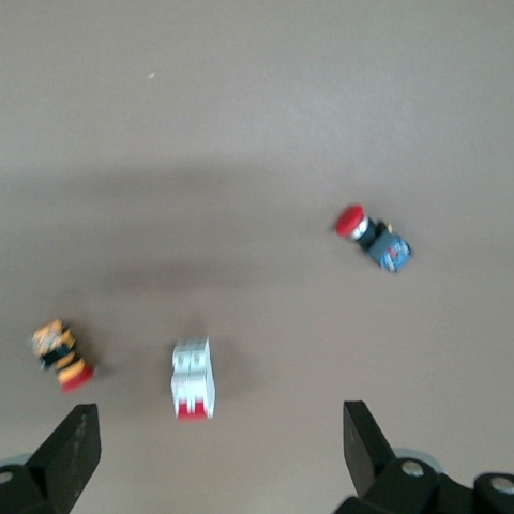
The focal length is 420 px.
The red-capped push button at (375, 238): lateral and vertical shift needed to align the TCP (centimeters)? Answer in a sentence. For the TCP to aim directly at the red-capped push button at (375, 238), the required in-plane correction is 14.6 centimetres to the right and 4.9 centimetres up.
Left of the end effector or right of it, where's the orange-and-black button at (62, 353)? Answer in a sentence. To center on the orange-and-black button at (62, 353), the arm must translate left.
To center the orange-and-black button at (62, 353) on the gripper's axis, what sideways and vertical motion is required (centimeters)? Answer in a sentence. To center the orange-and-black button at (62, 353) on the tool axis, the gripper moves 19.4 centimetres to the left and 8.0 centimetres down.
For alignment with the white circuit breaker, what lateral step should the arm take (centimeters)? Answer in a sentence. The left/right displacement of the white circuit breaker relative to the tool tip is 4.6 centimetres to the left.
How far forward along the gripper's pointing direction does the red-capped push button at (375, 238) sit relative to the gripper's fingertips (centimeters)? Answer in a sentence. The remaining forward travel before the fingers are even with the red-capped push button at (375, 238) is 27.6 centimetres.
